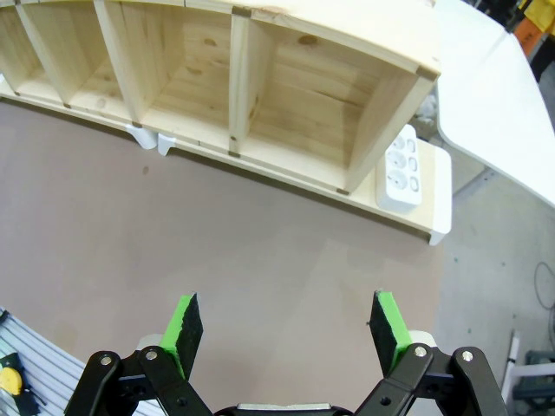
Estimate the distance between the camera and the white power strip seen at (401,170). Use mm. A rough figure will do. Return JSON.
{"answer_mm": 513}
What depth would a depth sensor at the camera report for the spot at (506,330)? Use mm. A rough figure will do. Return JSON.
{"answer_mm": 1457}
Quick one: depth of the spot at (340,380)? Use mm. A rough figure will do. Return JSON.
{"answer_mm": 452}
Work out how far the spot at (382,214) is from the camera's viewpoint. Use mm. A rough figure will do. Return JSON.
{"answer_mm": 532}
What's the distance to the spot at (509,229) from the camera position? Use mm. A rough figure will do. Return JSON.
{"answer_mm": 1730}
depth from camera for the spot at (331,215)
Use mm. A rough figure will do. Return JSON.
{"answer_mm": 562}
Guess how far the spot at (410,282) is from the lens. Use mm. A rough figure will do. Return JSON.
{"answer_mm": 534}
